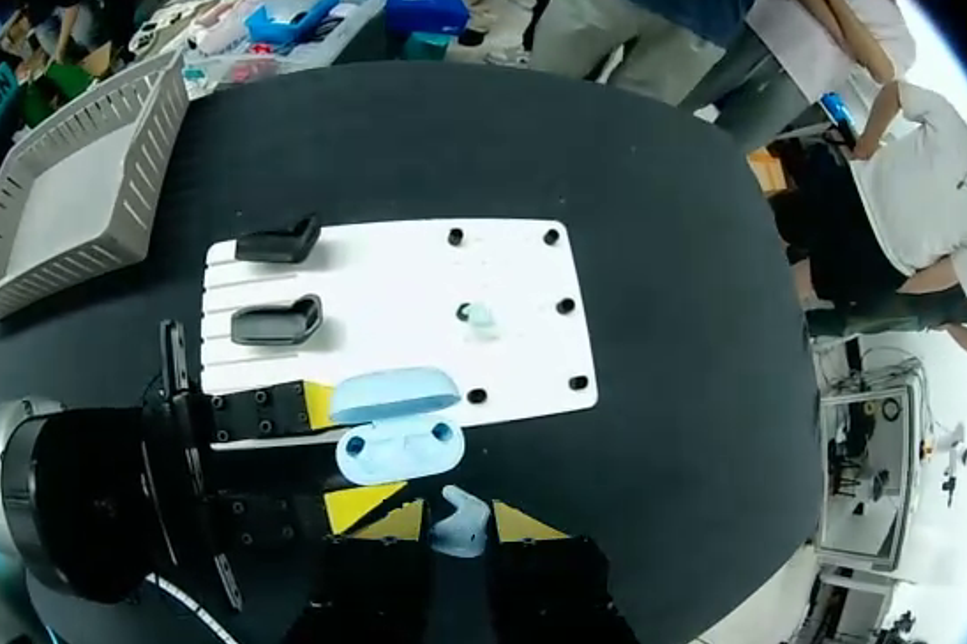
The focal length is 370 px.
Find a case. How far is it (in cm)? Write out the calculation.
Pixel: (397, 426)
Opposite edges: (345, 432), (450, 418)
Apparent size = sqrt((450 - 345)**2 + (432 - 418)**2) = 106 px
True size ~ 4.1 cm
Distance from the camera = focal length * true size / apparent size = 370 * 4.1 / 106 = 14.3 cm
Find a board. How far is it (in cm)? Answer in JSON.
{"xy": [403, 283], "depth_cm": 26.4}
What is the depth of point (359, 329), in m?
0.253
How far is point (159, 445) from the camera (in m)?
0.112
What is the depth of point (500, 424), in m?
0.271
